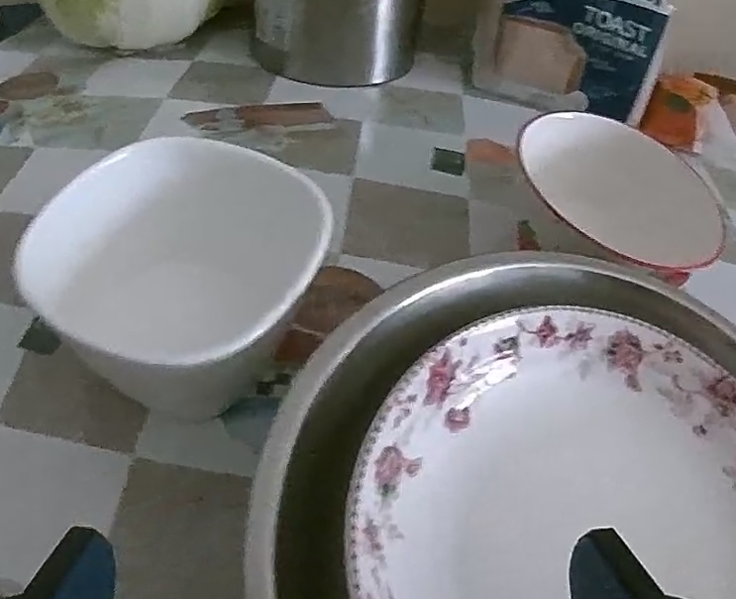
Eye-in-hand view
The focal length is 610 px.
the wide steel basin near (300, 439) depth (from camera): 6.6in
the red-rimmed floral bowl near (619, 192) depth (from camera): 12.4in
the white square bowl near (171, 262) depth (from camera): 11.1in
